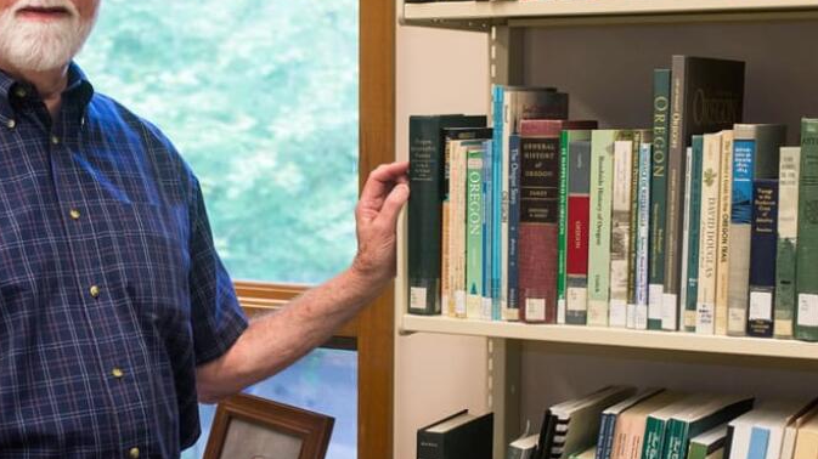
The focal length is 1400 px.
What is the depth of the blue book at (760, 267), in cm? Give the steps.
Endpoints: (766, 178), (759, 337)
Physical size ≈ 17.7 cm
Size in pixels = √((766 - 759)² + (337 - 178)²) = 159 px
Depth = focal length · physical size / size in pixels = 1400 · 17.7 / 159 = 155.8 cm
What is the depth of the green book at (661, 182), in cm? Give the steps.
Endpoints: (664, 68), (653, 329)
Physical size ≈ 30.2 cm
Size in pixels = √((664 - 653)² + (329 - 68)²) = 261 px
Depth = focal length · physical size / size in pixels = 1400 · 30.2 / 261 = 162.0 cm
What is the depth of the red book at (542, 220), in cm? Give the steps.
Endpoints: (541, 118), (537, 322)
Physical size ≈ 24.5 cm
Size in pixels = √((541 - 537)² + (322 - 118)²) = 204 px
Depth = focal length · physical size / size in pixels = 1400 · 24.5 / 204 = 168.1 cm
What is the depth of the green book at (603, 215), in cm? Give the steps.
Endpoints: (605, 129), (594, 326)
Physical size ≈ 23.2 cm
Size in pixels = √((605 - 594)² + (326 - 129)²) = 197 px
Depth = focal length · physical size / size in pixels = 1400 · 23.2 / 197 = 164.9 cm
